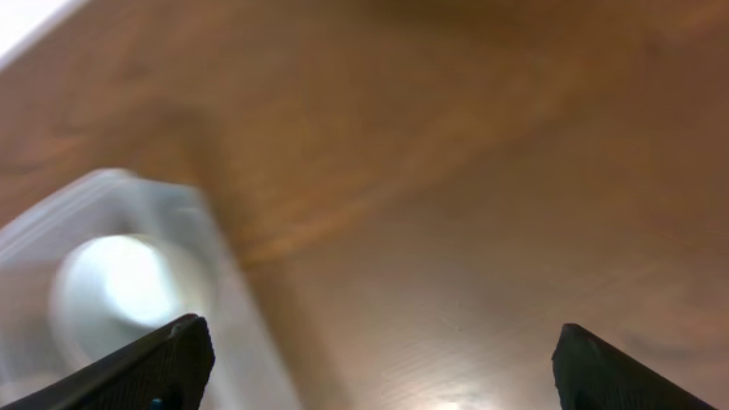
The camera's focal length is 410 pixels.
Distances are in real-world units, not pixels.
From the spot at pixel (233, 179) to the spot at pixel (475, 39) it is 250 mm.
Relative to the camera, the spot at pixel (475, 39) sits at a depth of 334 mm.
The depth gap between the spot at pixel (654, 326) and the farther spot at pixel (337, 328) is 68 mm.
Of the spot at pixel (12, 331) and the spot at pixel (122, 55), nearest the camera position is the spot at pixel (12, 331).
